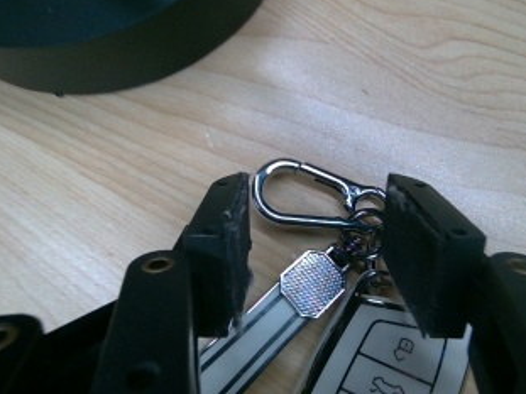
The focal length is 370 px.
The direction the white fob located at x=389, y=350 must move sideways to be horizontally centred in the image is left.
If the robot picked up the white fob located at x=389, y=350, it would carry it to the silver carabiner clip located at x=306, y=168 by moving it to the left in the frame.
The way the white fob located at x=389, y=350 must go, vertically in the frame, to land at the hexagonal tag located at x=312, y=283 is up.
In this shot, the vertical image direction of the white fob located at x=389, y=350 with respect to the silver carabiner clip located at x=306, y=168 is down.
